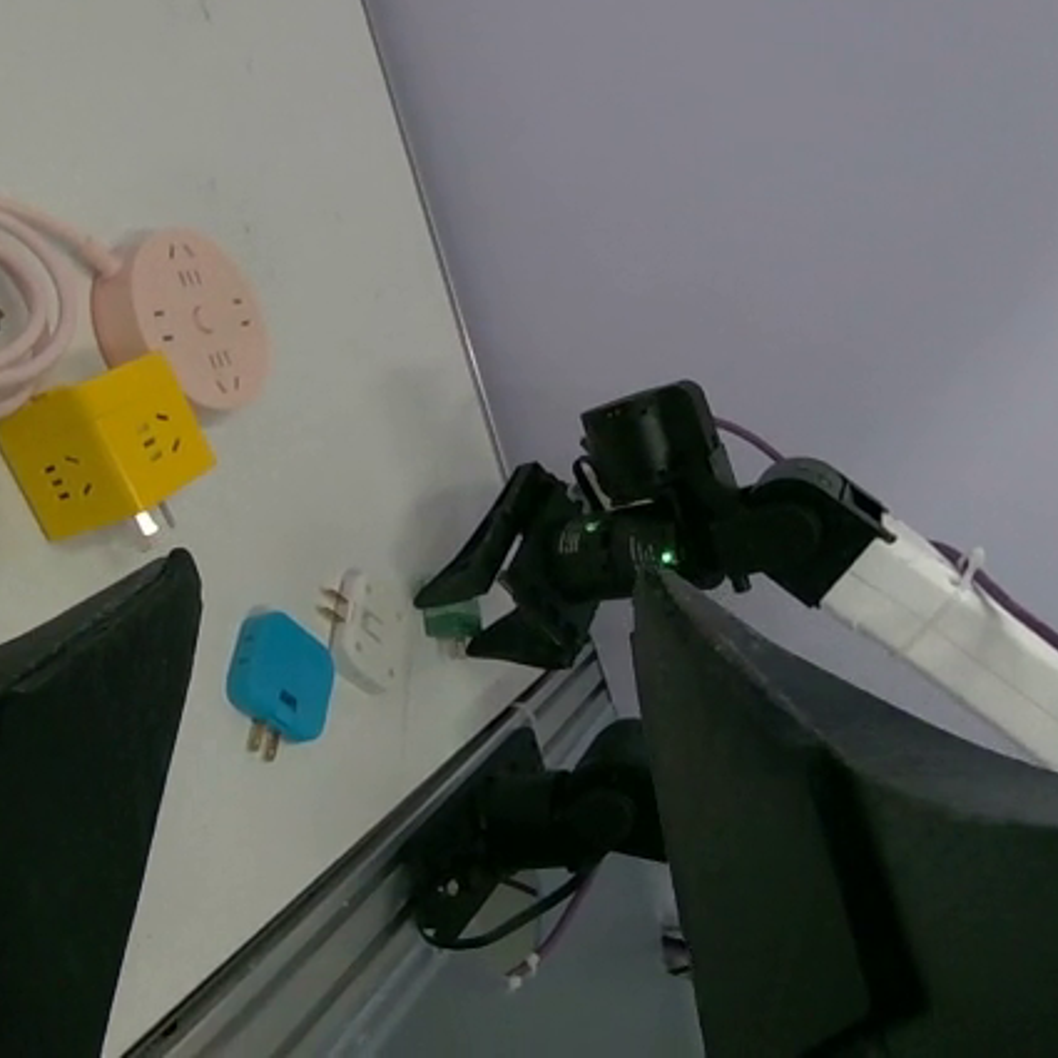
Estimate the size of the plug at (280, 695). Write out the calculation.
Physical span ≈ 6.8 cm
Opposite edges: (280, 613), (280, 743)
Apparent span = 743 - 613 = 130 px
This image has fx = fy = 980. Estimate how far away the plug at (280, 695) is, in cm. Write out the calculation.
Depth = focal length · physical span / apparent span = 980 · 6.8 / 130 = 51.3 cm
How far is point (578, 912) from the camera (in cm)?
77.8
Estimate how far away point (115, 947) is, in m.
0.114
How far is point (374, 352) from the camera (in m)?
0.719
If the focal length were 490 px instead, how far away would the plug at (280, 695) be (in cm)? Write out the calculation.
Depth = focal length · physical span / apparent span = 490 · 6.8 / 130 = 25.6 cm
